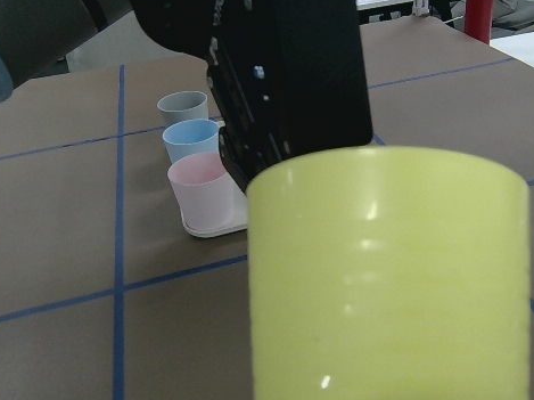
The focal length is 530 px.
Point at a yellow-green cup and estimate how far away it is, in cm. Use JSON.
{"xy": [387, 253], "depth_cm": 11.1}
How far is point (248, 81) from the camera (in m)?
0.197
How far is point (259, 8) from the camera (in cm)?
17.0
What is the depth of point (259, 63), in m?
0.184
